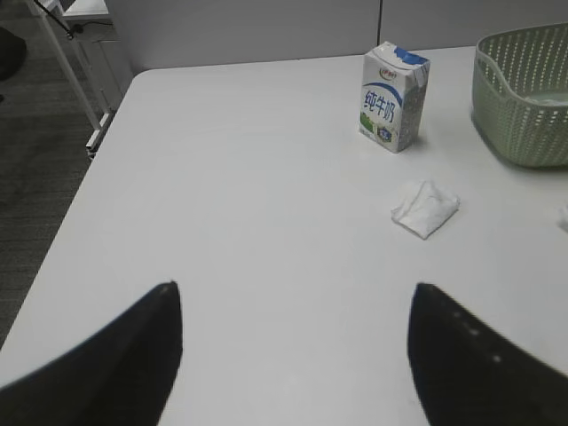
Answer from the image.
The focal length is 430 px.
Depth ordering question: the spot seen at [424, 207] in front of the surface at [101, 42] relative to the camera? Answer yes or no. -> Yes.
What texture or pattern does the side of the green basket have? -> A mesh of small holes
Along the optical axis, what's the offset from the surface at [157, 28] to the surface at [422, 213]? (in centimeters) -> -20.8cm.
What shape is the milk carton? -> An upright rectangular box
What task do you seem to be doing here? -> I seem to be clearing items such as crumpled tissues off a white table, perhaps into the basket.
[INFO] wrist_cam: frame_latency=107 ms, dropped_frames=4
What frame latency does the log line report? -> 107 ms
